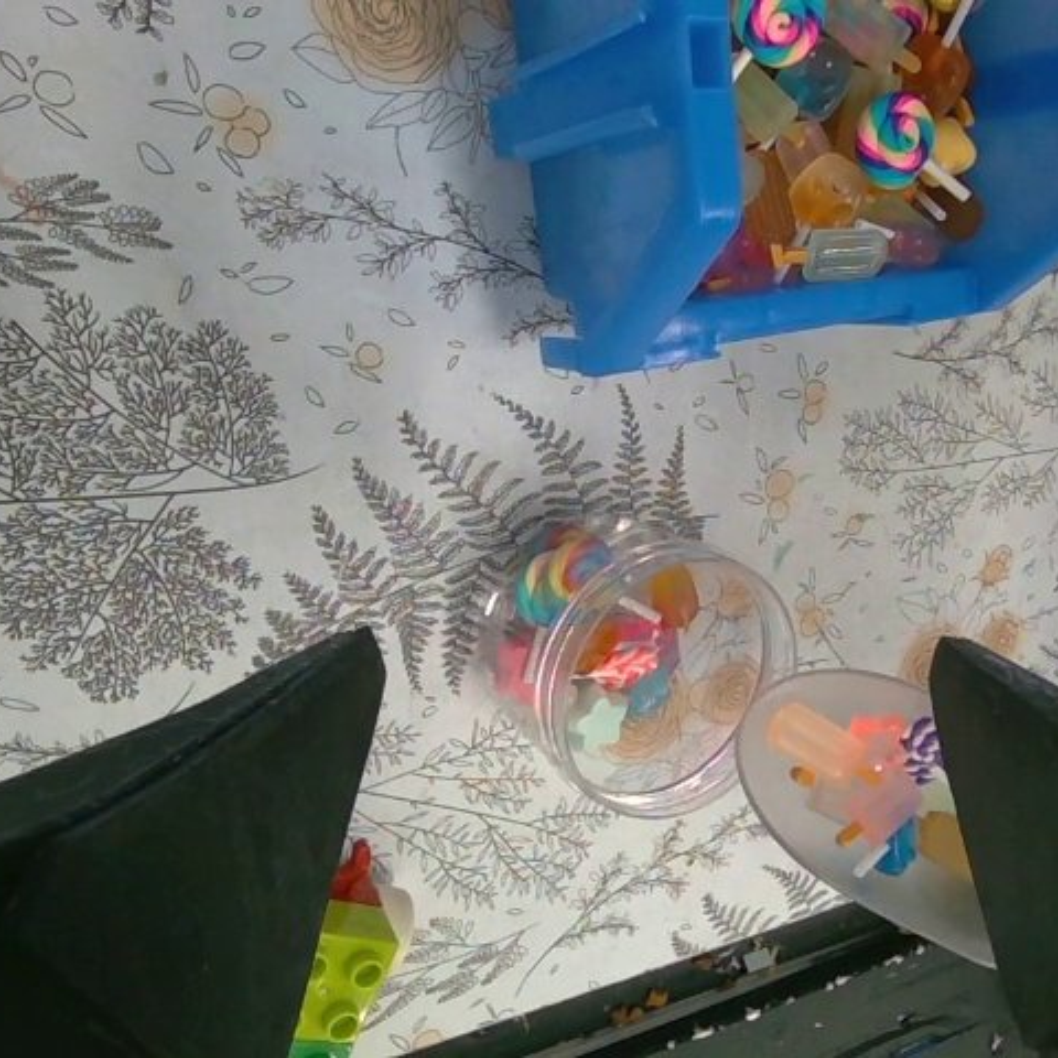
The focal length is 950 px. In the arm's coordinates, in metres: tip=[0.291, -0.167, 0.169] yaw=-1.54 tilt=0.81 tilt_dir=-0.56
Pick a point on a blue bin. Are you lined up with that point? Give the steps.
Blue bin: at (613, 109)
Spot straight below the gripper: (382, 497)
Offset right in the image ≈ 0.030 m
Offset up in the image ≈ 0.095 m
Image right, in the arm's axes = (cos(yaw), sin(yaw)) = (cos(-1.54), sin(-1.54)) = (0.031, -1.000)
Image up, in the arm's axes = (-sin(yaw), cos(yaw)) = (1.000, 0.031)
Move = offset right × image right + offset up × image up = 0.030 × (0.031, -1.000) + 0.095 × (1.000, 0.031) = (0.096, -0.027) m
New position = tip + move = (0.291, -0.167) + (0.096, -0.027) = (0.387, -0.194) m
Length of the move = √(0.096² + (-0.027)²) = 0.100 m
Lined up (within 0.02 m)? 0.100 ≥ 0.02, so no
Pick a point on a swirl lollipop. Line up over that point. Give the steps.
Swirl lollipop: at (893, 122)
Spot straight below the gripper: (382, 497)
Offset right in the image ≈ 0.137 m
Offset up in the image ≈ 0.109 m
Image right, in the arm's axes = (cos(yaw), sin(yaw)) = (cos(-1.54), sin(-1.54)) = (0.031, -1.000)
Image up, in the arm's axes = (-sin(yaw), cos(yaw)) = (1.000, 0.031)
Move = offset right × image right + offset up × image up = 0.137 × (0.031, -1.000) + 0.109 × (1.000, 0.031) = (0.113, -0.134) m
New position = tip + move = (0.291, -0.167) + (0.113, -0.134) = (0.404, -0.301) m
Length of the move = √(0.113² + (-0.134)²) = 0.175 m
Lined up to begin with (within 0.02 m)? 0.175 ≥ 0.02, so no
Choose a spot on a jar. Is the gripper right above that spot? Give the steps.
Jar: at (633, 649)
Spot straight below the gripper: (382, 497)
Offset right in the image ≈ 0.072 m
Offset up in the image ≈ -0.053 m
Image right, in the arm's axes = (cos(yaw), sin(yaw)) = (cos(-1.54), sin(-1.54)) = (0.031, -1.000)
Image up, in the arm's axes = (-sin(yaw), cos(yaw)) = (1.000, 0.031)
Move = offset right × image right + offset up × image up = 0.072 × (0.031, -1.000) + (-0.053) × (1.000, 0.031) = (-0.051, -0.074) m
New position = tip + move = (0.291, -0.167) + (-0.051, -0.074) = (0.240, -0.241) m
Length of the move = √((-0.051)² + (-0.074)²) = 0.090 m
Lined up (within 0.02 m)? 0.090 ≥ 0.02, so no
